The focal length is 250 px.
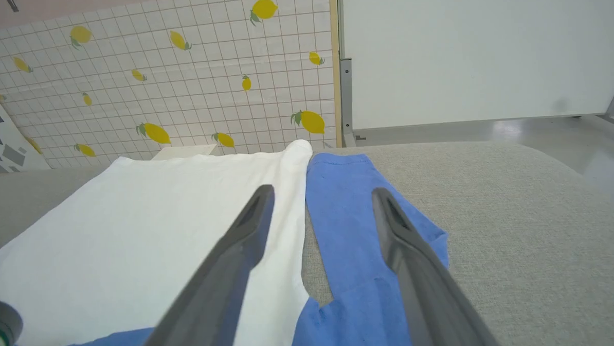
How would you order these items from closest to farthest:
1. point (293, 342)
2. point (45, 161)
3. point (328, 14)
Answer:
point (293, 342) → point (328, 14) → point (45, 161)

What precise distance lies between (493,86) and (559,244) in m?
0.986

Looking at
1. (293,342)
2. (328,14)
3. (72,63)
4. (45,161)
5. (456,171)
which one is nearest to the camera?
(293,342)

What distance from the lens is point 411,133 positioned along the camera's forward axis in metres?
1.123

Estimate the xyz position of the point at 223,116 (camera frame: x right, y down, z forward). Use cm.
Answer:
(-29.9, -20.5, 92.0)

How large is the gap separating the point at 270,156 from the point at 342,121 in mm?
699

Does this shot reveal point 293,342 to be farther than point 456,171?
No

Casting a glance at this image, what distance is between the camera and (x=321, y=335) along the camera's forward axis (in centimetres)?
17.3

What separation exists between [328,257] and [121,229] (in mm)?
242

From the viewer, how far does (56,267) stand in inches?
9.92

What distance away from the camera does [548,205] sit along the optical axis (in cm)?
25.7

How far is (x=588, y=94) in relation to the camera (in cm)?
94.3

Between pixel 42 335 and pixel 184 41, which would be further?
pixel 184 41

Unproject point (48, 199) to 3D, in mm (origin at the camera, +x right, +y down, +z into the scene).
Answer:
(-393, 39, 377)

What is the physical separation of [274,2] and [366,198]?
688 mm

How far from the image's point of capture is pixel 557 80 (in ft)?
3.031

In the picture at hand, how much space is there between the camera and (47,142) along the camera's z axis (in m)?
1.039

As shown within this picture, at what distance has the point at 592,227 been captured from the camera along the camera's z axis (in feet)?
0.743

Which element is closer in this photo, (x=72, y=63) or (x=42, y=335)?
(x=42, y=335)

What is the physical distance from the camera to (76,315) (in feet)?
0.682

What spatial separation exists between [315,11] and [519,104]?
90.3 cm

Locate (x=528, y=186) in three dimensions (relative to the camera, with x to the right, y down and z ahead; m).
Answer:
(0.262, 0.016, 0.286)

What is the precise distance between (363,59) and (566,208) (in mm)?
825
